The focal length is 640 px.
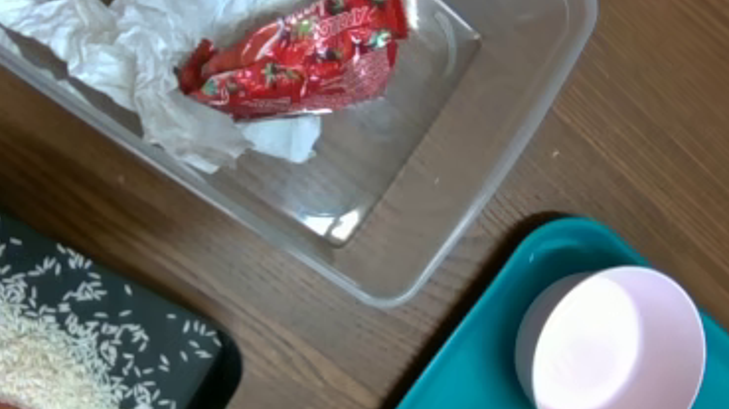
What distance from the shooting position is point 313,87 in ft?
1.042

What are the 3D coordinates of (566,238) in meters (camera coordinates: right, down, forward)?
(0.129, 0.022, 0.413)

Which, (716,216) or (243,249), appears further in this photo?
(716,216)

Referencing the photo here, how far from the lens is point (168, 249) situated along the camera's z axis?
14.18 inches

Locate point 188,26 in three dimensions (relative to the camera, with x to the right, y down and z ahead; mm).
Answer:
(-90, -91, 331)

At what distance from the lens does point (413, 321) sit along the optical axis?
0.400 meters

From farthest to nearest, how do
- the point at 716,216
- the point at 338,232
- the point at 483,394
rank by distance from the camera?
the point at 716,216 → the point at 483,394 → the point at 338,232

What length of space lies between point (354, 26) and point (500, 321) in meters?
0.208

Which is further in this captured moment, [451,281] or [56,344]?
[451,281]

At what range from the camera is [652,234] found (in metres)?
0.440

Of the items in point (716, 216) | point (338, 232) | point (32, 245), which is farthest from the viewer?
point (716, 216)

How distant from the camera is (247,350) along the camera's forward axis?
37.6 cm

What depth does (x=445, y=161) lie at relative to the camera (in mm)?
399

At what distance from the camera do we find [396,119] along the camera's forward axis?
0.388 m

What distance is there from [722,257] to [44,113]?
0.449 m

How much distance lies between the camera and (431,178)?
1.303ft

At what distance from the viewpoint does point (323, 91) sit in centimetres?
32.2

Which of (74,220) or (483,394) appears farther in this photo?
(483,394)

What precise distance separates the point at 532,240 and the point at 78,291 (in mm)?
268

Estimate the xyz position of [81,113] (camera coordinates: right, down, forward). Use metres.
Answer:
(-0.120, -0.038, 0.272)

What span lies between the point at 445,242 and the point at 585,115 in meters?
0.181

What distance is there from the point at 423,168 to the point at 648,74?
0.555 feet

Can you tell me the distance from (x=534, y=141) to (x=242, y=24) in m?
0.195
